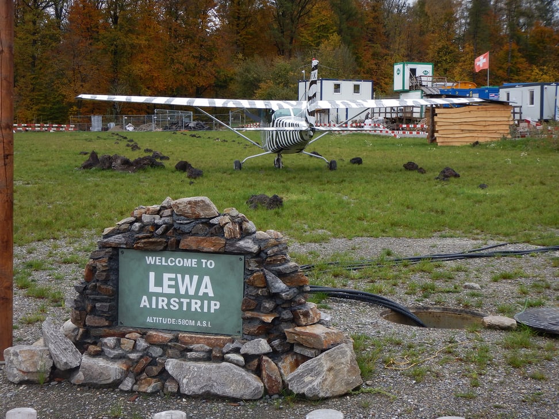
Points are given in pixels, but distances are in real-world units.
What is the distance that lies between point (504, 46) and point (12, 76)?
7283 cm

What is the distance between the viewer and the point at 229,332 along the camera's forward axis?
478 cm

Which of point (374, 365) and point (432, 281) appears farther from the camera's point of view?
point (432, 281)

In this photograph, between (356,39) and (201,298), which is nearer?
(201,298)

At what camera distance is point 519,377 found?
472 cm

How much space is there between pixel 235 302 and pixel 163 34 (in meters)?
67.5

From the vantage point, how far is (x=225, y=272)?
480 centimetres

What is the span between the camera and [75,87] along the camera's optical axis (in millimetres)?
61188

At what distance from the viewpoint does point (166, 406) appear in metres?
4.34

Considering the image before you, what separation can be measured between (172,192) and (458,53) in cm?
6333

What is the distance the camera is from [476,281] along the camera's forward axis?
7723 mm

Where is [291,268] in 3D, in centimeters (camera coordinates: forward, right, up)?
(474, 10, -49)

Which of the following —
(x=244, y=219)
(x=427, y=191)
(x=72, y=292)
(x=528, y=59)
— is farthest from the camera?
(x=528, y=59)

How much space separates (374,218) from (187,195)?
4643 millimetres

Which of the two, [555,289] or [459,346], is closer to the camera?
[459,346]

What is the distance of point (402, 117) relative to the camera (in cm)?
5031

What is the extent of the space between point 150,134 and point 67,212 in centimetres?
3363

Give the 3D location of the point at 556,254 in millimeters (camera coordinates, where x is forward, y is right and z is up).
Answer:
(9195, 4401, -722)

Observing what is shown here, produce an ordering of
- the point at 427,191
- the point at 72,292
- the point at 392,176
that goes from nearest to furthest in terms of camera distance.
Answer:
the point at 72,292, the point at 427,191, the point at 392,176

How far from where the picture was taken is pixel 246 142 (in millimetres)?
35688

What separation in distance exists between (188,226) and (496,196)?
1115cm

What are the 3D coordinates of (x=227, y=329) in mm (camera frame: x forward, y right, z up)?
(4789, -431, -995)

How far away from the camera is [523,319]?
6.05 meters
